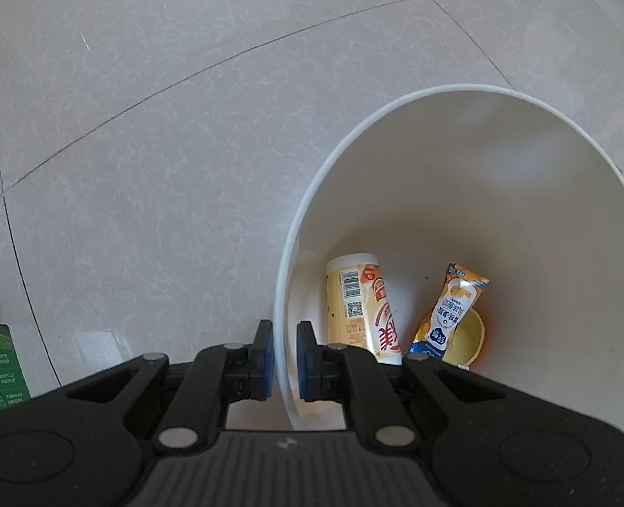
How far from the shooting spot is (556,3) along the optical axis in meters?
0.564

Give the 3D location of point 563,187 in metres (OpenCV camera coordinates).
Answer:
(0.165, -0.041, 0.208)

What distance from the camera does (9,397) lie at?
1.034 feet

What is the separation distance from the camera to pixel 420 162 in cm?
22.8

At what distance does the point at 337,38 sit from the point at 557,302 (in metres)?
0.440

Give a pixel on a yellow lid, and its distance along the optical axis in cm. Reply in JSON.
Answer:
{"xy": [471, 337], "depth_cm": 35.2}

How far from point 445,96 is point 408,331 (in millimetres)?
264

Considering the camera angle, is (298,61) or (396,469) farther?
(298,61)

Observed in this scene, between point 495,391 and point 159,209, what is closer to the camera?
point 495,391

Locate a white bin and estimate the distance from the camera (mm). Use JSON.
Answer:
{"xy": [538, 186], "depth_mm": 222}

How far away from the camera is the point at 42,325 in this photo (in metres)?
0.378

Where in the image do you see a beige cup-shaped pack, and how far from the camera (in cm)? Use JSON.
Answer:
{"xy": [360, 305], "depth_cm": 33.7}

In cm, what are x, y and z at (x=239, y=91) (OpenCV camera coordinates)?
(-9.0, -20.6, 45.4)

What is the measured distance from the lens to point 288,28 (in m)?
0.481

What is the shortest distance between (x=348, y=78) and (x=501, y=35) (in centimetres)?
31.6

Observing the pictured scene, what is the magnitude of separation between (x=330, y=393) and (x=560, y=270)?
0.223m

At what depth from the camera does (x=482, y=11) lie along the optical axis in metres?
0.524

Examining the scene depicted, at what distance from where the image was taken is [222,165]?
433 mm

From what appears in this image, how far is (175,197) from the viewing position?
42.1cm

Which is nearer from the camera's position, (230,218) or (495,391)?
(495,391)
